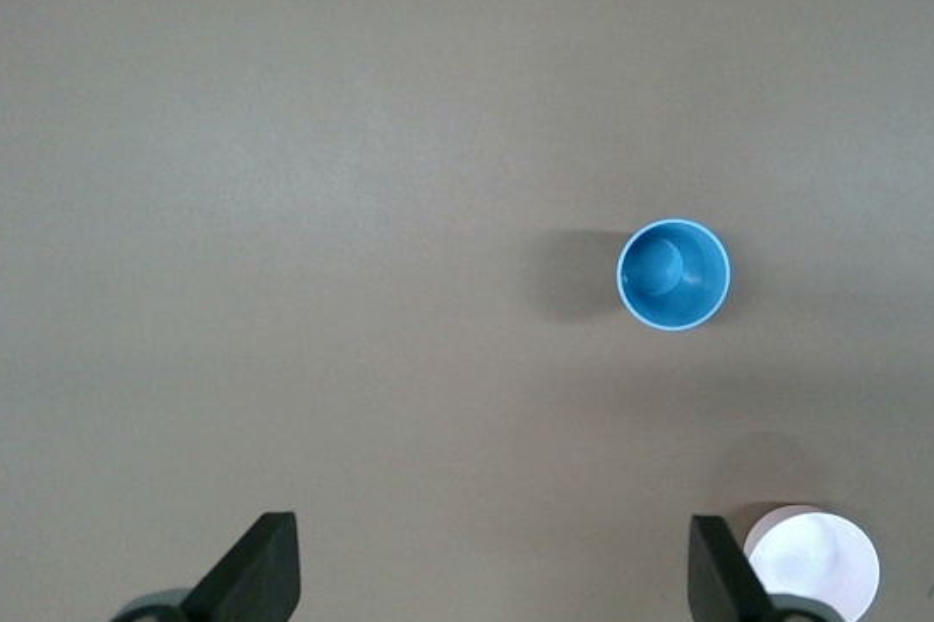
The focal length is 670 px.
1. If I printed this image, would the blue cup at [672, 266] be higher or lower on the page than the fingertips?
higher
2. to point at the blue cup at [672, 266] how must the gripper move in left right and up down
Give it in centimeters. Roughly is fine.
13 centimetres right, 6 centimetres up
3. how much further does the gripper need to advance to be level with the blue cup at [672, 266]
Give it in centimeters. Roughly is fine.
43 centimetres
